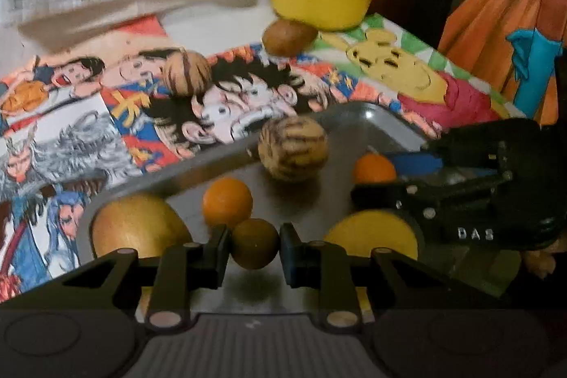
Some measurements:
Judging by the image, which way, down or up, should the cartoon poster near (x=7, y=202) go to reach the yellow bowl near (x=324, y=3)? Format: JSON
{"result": "up"}

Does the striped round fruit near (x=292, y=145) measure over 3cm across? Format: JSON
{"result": true}

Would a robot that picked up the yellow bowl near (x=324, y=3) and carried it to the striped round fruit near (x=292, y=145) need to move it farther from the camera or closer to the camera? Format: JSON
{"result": "closer"}

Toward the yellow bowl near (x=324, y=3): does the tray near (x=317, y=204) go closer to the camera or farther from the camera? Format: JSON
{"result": "farther"}

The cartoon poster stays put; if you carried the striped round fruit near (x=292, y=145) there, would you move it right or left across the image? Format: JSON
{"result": "left"}

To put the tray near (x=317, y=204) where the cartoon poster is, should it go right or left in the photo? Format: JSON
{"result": "left"}

